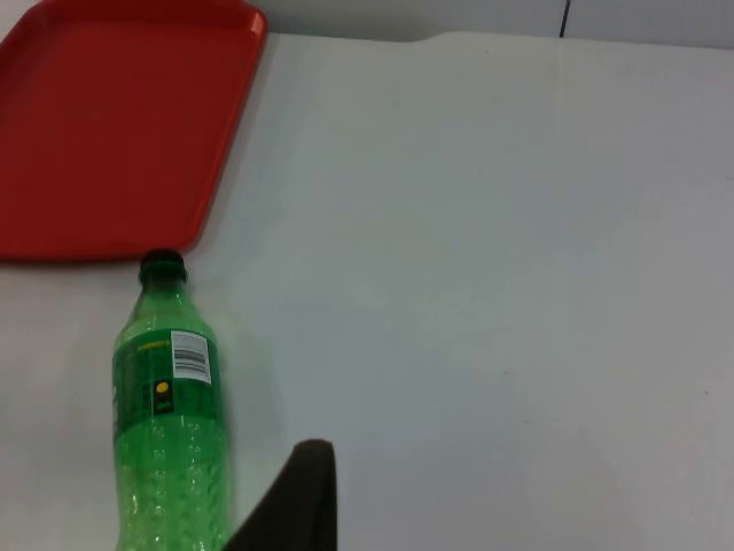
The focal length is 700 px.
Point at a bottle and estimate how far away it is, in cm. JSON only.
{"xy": [166, 390], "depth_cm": 38.3}
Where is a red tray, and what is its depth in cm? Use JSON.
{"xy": [123, 92], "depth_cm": 64.8}
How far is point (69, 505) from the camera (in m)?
0.402
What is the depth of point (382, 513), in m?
0.396
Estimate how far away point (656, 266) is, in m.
0.510
